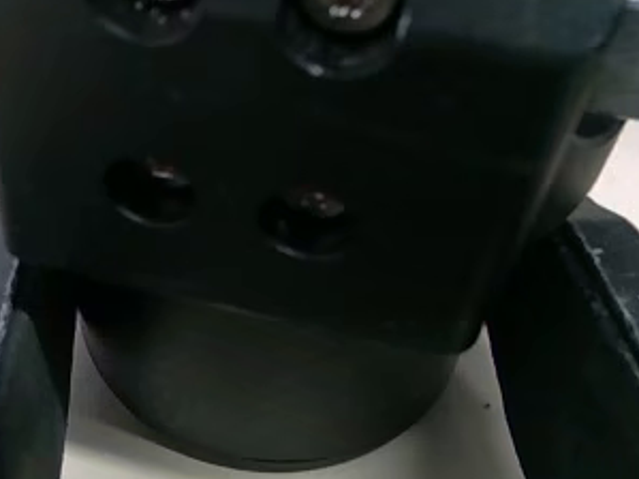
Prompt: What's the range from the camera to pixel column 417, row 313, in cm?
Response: 5.8 cm

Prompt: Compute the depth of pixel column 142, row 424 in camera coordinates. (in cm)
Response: 9.0 cm

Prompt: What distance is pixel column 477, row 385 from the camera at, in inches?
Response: 3.9 in

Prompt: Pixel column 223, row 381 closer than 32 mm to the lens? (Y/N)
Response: N

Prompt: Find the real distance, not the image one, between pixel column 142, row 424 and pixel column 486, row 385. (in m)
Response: 0.038 m

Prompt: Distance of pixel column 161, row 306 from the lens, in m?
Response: 0.067 m

